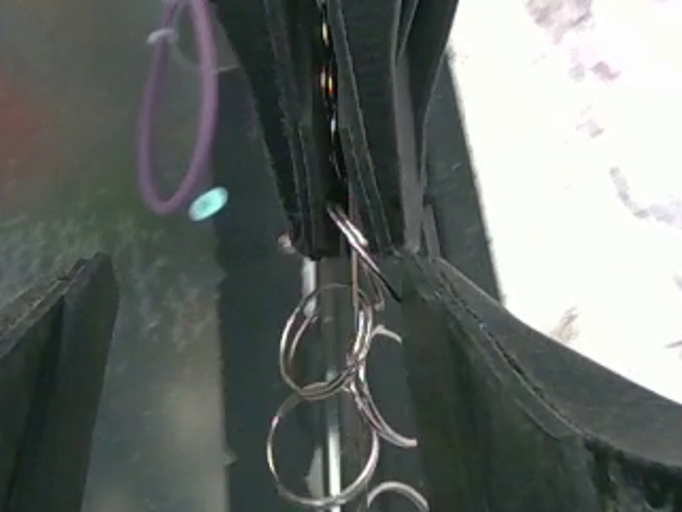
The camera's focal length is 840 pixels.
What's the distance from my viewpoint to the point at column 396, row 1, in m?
0.129m

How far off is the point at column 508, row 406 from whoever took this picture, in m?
0.083m

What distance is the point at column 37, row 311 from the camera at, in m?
0.111m

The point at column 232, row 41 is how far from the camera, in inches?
5.3in

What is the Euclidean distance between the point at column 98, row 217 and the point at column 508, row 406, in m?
0.483m

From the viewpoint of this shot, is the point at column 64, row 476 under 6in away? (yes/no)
yes

